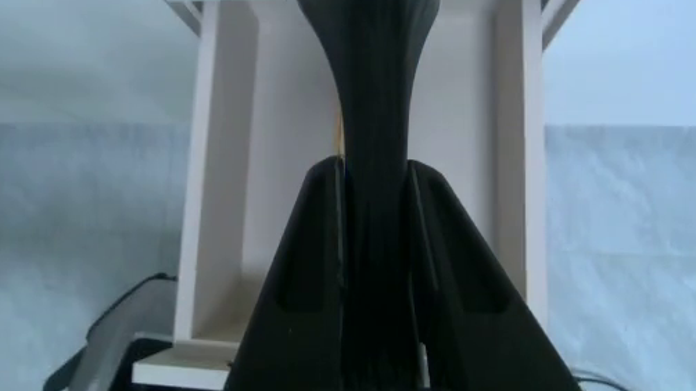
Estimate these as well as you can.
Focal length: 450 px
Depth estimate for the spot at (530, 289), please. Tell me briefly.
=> It's 43.5 cm away.
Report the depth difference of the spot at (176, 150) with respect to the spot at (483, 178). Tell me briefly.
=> 47.3 cm behind.
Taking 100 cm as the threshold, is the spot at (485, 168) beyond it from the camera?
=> No.
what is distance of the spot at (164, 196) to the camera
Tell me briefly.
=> It's about 106.9 cm away.
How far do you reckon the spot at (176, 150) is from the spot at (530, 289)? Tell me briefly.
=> approx 88.3 cm
